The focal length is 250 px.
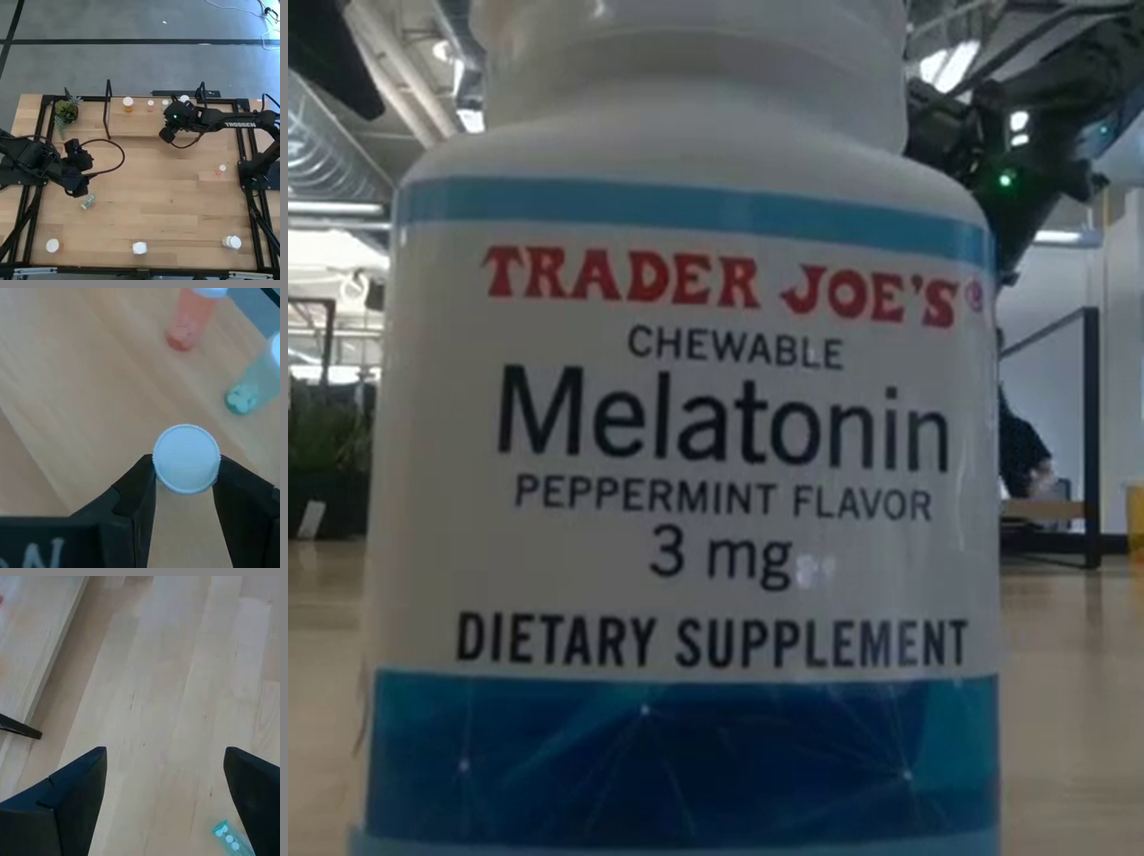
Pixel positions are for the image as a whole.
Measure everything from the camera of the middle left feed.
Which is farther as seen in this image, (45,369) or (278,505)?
(45,369)

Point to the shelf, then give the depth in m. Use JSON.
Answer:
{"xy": [50, 389], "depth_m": 0.168}

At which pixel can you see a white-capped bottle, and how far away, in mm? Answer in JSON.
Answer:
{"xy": [185, 459], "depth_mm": 95}

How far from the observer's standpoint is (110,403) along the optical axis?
170 mm

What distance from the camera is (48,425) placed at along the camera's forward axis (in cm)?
16.1

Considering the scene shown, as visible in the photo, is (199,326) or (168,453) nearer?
(168,453)

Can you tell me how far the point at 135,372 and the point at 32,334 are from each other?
0.249 ft

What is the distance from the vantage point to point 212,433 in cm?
17.0

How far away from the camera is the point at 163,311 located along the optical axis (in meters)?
0.196

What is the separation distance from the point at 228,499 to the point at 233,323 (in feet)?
0.545

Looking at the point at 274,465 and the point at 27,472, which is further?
the point at 27,472

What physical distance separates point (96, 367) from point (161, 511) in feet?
0.344

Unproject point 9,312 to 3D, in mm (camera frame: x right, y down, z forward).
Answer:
(-91, -81, 182)

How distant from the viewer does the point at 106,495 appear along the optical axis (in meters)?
0.071

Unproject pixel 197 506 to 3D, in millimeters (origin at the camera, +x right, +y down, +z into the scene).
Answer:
(36, 49, 154)

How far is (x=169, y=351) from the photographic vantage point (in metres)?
0.186

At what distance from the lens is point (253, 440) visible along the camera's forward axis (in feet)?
0.560

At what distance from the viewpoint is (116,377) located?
6.91 inches

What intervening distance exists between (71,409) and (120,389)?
0.112 feet
